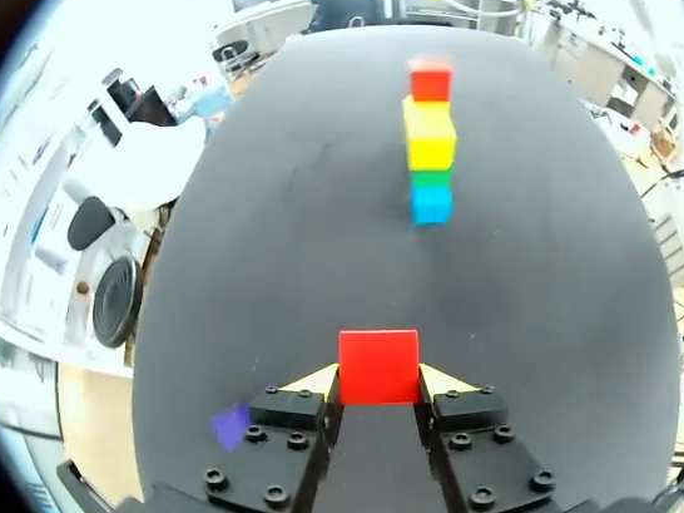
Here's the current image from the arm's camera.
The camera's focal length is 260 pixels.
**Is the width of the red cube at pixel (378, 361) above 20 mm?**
yes

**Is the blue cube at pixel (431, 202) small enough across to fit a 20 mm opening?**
no

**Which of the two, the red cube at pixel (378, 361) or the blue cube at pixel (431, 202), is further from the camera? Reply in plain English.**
The blue cube, it's more distant.

